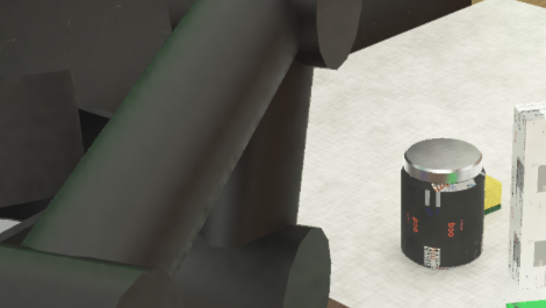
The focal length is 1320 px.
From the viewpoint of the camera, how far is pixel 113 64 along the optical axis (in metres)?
1.605

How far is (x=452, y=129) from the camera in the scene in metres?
1.575

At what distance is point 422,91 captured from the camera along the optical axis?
168.3 cm

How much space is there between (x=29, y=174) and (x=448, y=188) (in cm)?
42.4

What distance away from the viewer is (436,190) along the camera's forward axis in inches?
49.02

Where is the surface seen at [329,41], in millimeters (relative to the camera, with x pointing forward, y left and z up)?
(868, -37, 74)

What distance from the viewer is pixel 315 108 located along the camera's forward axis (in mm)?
1648

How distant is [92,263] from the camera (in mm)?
595

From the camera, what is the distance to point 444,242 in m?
1.267

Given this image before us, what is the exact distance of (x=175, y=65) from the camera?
2.465ft

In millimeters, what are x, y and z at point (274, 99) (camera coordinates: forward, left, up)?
(868, -1, 36)
